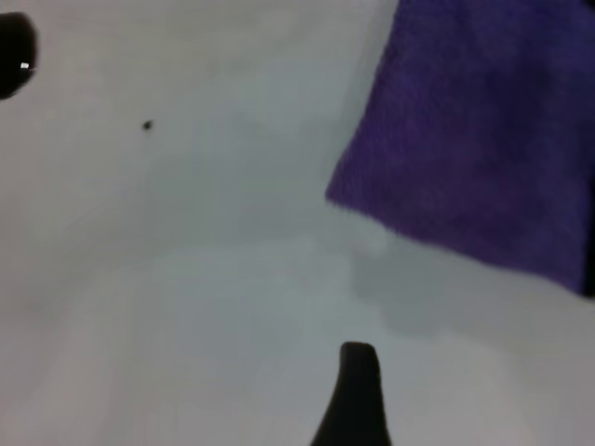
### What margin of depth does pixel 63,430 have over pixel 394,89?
5.5 centimeters.

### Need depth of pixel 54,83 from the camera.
28.6 centimeters.

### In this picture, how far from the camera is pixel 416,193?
25.2 centimeters.

